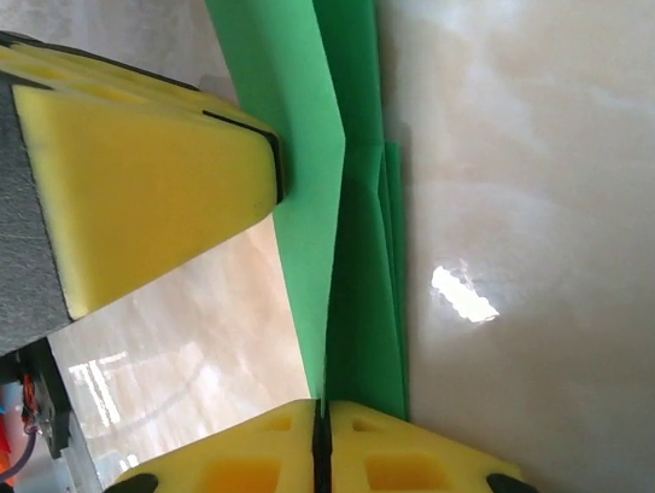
Estimate how far from the lens point <421, 442> is. (Unit: cm) Leave out the unit.
7.3
I'm checking: point <258, 250> further than 20cm from the camera? Reply YES or NO.
NO
How far does the camera sit from point <180, 144>? (Unit: cm) Leave out the unit.
7.5
What is the Euclidean distance between point <258, 250> and point <466, 54>? (Unit: cm) Leave out the unit.
6.7
Distance between point <421, 442> and point <344, 317> please
(Unit: cm) Leave out the unit.
2.7
How far apart, point to point, are point <52, 197> and point <177, 233>? (Unit: cm) Leave out the unit.
1.9
Camera distance of point <177, 233>? (Unit: cm) Leave out the unit.
7.8
